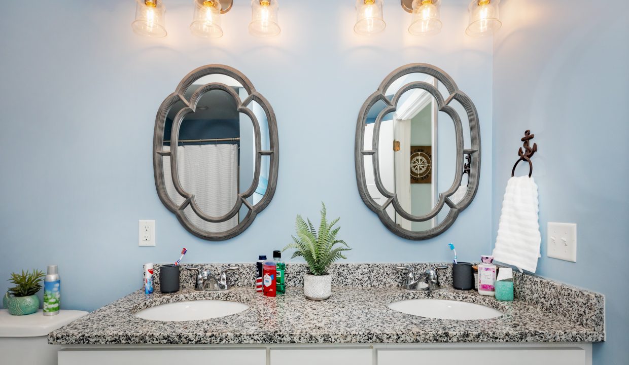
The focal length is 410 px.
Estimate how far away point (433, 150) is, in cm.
164.6
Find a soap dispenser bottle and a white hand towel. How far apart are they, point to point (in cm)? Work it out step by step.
Soap dispenser bottle: at (487, 276), depth ≈ 147.3 cm
White hand towel: at (519, 225), depth ≈ 144.4 cm
Difference across the image ≈ 21.4 cm
Depth difference = 147.3 - 144.4 = 2.9 cm
Straight-line distance = sqrt(difference across the image^2 + depth difference^2) = sqrt(21.4^2 + 2.9^2) = 21.6 cm
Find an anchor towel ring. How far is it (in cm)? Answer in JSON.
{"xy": [526, 152], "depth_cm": 143.7}
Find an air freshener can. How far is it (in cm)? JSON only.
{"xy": [51, 291], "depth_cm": 150.4}
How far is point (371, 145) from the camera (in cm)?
163.9
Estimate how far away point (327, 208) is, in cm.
163.6
